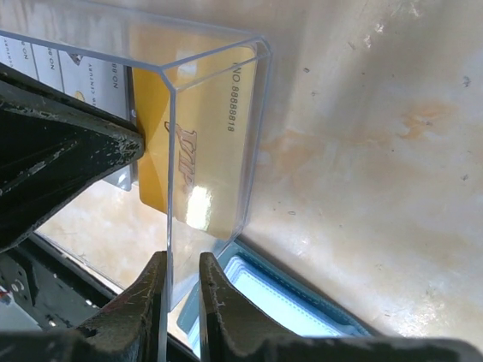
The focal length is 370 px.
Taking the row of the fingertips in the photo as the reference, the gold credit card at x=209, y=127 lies above it.
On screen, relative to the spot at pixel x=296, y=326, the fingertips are higher.
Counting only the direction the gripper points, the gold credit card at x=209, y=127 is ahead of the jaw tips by 38 mm.
